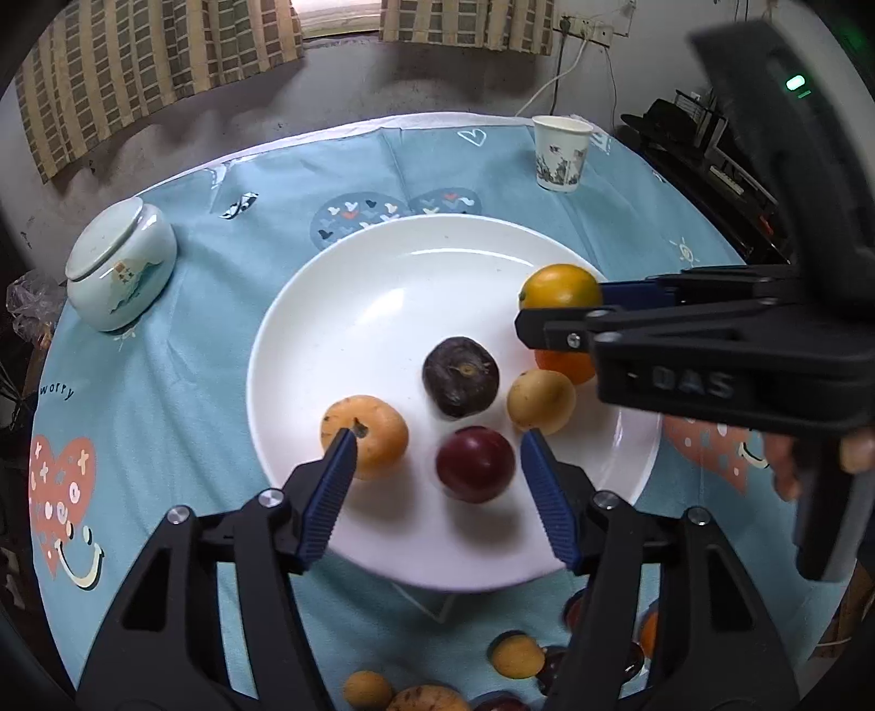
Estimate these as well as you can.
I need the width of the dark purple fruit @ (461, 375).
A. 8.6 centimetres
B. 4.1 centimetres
B
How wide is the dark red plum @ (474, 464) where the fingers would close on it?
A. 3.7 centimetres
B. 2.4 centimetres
A
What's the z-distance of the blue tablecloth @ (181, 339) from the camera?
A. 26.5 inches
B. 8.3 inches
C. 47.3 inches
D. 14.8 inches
B
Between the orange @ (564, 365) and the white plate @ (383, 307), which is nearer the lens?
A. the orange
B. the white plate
A
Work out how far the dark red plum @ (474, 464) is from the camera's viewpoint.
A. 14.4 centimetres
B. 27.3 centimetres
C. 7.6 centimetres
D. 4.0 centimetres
A
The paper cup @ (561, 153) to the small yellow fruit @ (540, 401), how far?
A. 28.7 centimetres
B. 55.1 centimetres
A
